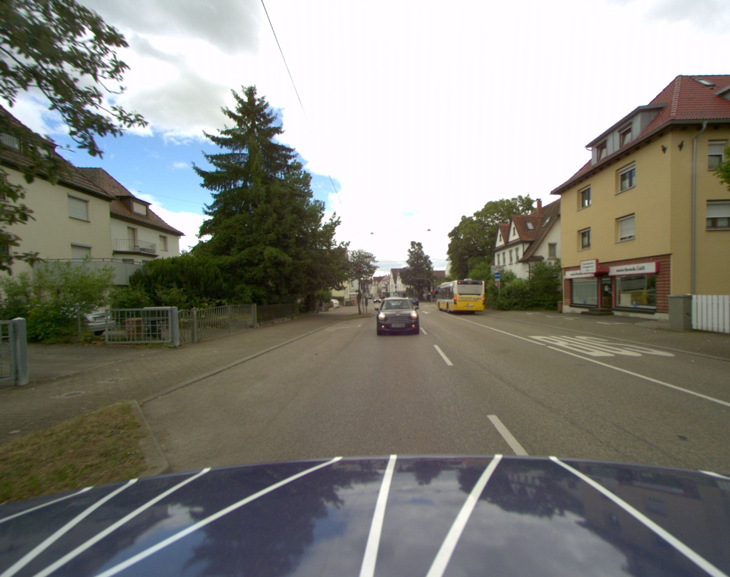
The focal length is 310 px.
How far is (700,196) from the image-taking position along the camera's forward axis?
13.2m

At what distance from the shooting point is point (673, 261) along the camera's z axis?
13295mm

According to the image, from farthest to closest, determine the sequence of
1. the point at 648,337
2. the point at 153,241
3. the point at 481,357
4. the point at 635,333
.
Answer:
the point at 153,241, the point at 635,333, the point at 648,337, the point at 481,357

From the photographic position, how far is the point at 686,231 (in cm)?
1320

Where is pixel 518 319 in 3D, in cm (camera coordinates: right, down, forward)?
(996, 202, 1904)

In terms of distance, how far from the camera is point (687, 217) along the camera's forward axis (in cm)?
1320

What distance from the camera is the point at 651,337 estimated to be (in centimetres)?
972

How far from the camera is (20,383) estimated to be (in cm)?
635

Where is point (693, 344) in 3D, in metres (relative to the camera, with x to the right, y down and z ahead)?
(9.66, 1.65, 8.15)

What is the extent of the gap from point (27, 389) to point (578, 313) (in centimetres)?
2533

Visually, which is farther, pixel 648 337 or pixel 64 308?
pixel 64 308

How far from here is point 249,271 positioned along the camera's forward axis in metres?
20.1

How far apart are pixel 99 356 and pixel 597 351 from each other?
14.3 m

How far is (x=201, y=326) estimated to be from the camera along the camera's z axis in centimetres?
1218

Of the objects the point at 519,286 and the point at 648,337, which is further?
the point at 519,286

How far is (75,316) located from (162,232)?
24715 millimetres

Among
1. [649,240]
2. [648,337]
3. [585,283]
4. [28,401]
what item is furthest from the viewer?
[585,283]

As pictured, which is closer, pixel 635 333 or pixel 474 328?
pixel 635 333

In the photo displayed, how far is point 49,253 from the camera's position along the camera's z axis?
1774 centimetres

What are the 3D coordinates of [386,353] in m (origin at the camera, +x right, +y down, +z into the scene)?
(0.68, 1.94, 9.11)

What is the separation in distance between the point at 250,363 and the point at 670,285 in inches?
724

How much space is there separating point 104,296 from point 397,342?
1055 centimetres

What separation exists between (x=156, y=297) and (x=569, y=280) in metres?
26.9
